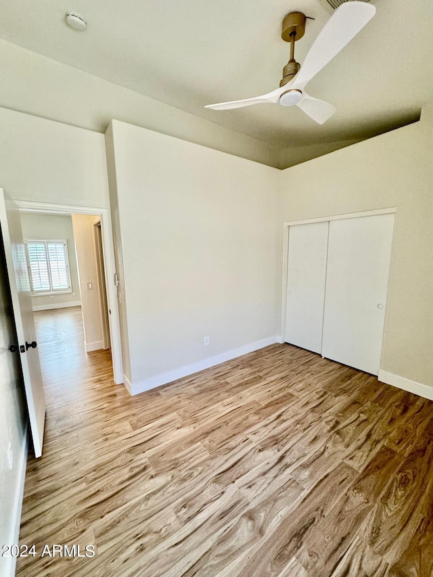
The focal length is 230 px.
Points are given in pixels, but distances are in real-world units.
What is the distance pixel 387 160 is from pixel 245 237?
1.86 metres

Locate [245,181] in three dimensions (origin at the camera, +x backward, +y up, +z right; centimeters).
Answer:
(-331, 156, 43)

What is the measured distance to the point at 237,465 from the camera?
176 centimetres

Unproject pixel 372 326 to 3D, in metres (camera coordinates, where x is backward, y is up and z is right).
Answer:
(-2.91, -0.49, 2.00)

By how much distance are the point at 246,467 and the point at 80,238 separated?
383 centimetres

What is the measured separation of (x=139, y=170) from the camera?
7.99 ft

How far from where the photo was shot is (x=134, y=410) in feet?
7.91

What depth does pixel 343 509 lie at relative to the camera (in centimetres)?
145

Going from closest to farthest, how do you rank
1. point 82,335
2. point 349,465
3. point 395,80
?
1. point 349,465
2. point 395,80
3. point 82,335

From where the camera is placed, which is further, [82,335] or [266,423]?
[82,335]

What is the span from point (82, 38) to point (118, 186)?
1.15m

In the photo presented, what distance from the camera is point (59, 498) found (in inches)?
60.3

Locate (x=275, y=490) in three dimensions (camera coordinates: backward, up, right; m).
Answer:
(-1.58, -1.40, 0.41)

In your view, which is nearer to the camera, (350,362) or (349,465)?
(349,465)

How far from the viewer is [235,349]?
3533 millimetres

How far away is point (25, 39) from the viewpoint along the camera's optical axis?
6.41 feet

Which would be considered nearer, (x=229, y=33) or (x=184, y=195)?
(x=229, y=33)

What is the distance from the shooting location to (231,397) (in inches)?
102

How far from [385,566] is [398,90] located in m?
3.69

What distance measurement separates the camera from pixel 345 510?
1443 millimetres

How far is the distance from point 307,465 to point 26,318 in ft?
8.53

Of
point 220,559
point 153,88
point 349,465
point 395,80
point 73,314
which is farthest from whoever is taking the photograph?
point 73,314

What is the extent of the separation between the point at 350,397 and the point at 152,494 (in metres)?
2.19
